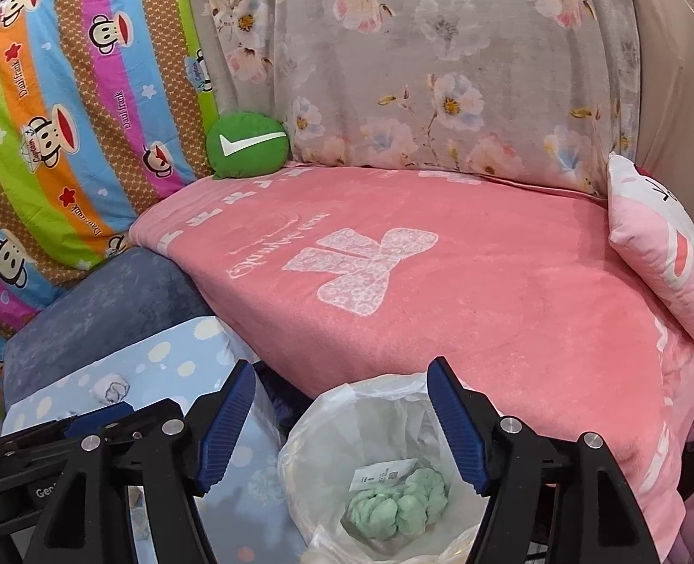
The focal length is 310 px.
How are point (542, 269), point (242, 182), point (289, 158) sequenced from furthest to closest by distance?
point (289, 158) > point (242, 182) > point (542, 269)

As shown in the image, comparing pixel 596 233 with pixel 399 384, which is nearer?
pixel 399 384

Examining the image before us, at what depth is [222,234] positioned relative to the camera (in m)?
0.72

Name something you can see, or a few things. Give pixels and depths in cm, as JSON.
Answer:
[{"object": "white plastic bag", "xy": [319, 415], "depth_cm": 33.8}]

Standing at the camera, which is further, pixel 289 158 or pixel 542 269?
pixel 289 158

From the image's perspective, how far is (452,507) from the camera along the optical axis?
33.7 cm

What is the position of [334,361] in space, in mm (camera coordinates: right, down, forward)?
(-20, 122, 461)

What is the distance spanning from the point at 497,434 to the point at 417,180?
0.88m

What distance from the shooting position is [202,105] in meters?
1.02

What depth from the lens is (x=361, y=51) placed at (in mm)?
749

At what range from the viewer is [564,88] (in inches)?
20.03

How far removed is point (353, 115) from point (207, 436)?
3.451 ft

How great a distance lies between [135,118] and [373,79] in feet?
2.72

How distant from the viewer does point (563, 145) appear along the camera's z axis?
1.988ft

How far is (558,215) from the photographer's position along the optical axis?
60.2cm

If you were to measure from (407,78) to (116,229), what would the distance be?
110.4 cm

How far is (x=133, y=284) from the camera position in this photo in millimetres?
718

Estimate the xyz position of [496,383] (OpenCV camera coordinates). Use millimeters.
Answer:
(178, 120, 321)
